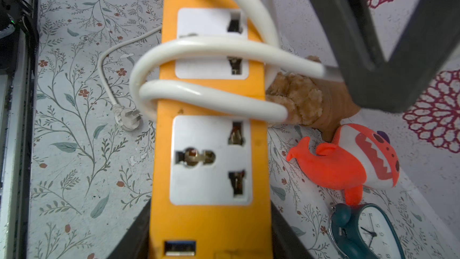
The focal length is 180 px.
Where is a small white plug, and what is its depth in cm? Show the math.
Pixel: (127, 117)
Edges: (114, 114), (140, 122)
Size in the image = sqrt((140 - 114)^2 + (122 - 114)^2) = 27 px
Actual size ≈ 4.5 cm
Distance from the camera = focal length * actual size / size in the image = 180 * 4.5 / 27 = 30.0 cm
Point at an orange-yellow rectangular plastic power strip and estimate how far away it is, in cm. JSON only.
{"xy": [229, 231], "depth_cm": 7.2}
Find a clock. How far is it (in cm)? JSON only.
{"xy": [364, 238], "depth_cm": 29.8}
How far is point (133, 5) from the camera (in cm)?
49.5
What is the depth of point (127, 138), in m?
0.305
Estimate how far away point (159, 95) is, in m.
0.077
